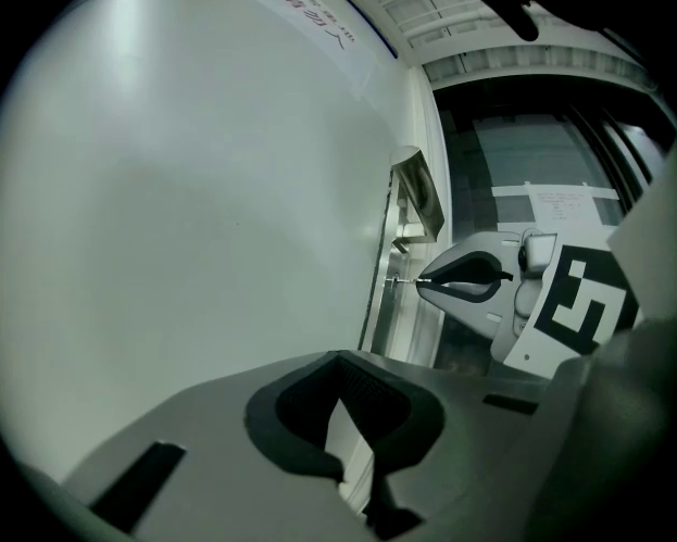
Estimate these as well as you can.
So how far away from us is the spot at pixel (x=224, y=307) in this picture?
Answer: 0.080 m
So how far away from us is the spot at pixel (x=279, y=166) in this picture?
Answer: 0.099 m
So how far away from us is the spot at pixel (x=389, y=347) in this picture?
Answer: 0.214 m
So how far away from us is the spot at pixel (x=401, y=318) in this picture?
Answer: 0.228 m
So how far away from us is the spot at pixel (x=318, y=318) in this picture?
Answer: 0.131 m
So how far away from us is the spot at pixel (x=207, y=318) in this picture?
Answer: 0.072 m
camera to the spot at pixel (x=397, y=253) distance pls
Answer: 0.202 m
